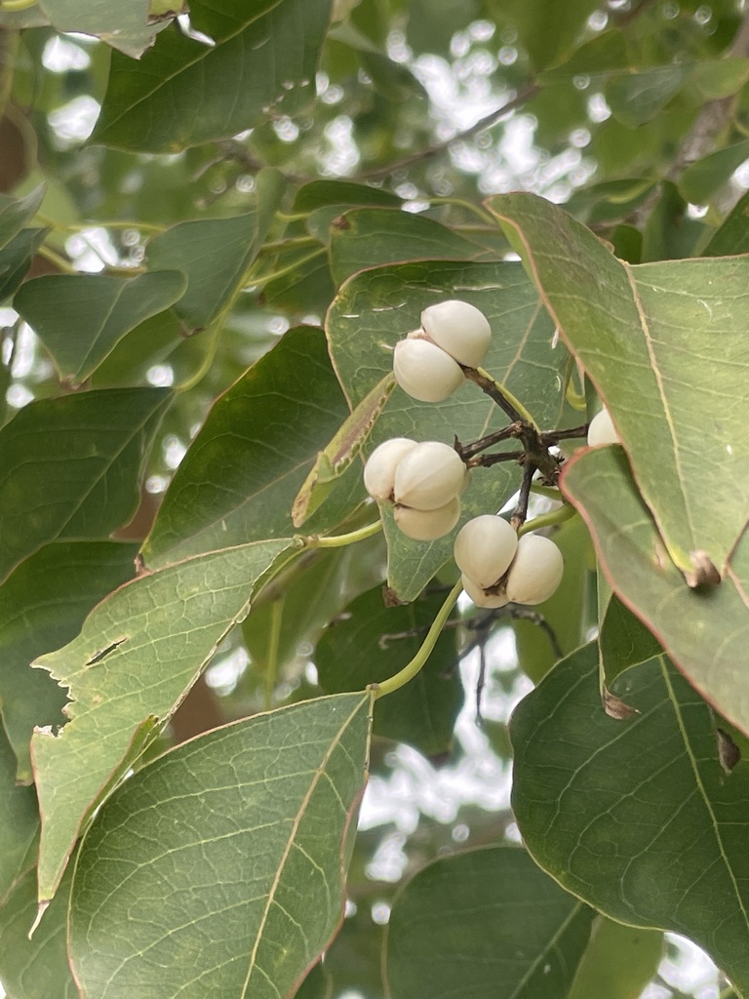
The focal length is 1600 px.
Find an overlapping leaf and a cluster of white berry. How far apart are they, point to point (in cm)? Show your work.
Overlapping leaf: pixel (133, 682), depth ≈ 17.4 cm
Cluster of white berry: pixel (446, 470), depth ≈ 16.5 cm
Gap in the image plane ≈ 4.1 cm
Depth gap = 17.4 - 16.5 = 0.9 cm
Distance = √(gap in the image plane² + depth gap²) = √(4.1² + 0.9²) = 4.2 cm
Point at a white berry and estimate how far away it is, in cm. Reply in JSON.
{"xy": [486, 549], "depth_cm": 16.6}
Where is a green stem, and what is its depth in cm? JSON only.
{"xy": [422, 650], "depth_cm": 18.5}
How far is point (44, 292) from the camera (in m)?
0.222
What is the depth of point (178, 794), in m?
0.173
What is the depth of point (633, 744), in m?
0.188
